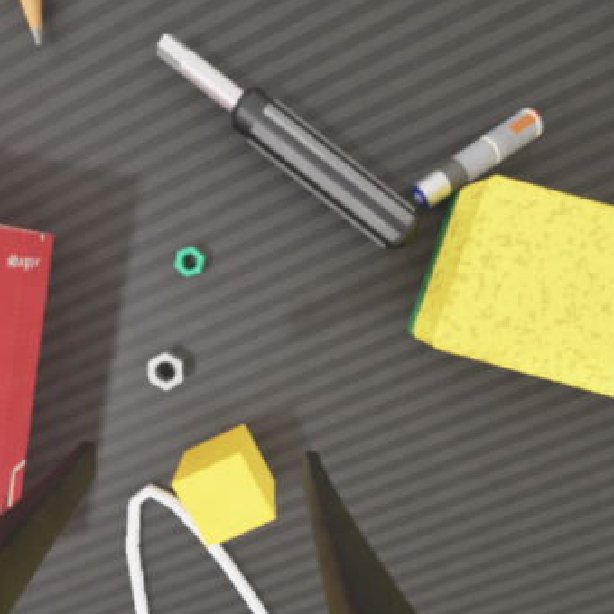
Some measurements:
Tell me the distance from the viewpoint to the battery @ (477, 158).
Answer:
Roughly 16.2 cm from the viewpoint.
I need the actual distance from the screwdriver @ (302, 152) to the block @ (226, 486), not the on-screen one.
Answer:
Around 11.8 cm.
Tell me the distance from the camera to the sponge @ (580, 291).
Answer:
15.1 cm from the camera.
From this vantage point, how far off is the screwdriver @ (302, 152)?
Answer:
The depth is 15.1 cm.
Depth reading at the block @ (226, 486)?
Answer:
About 14.8 cm.
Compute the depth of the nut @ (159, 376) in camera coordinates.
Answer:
The camera is 16.6 cm from the nut @ (159, 376).
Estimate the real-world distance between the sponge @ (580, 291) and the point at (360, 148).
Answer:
About 8.6 cm, straight-line.
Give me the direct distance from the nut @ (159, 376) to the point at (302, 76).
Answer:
My estimate is 12.3 cm.
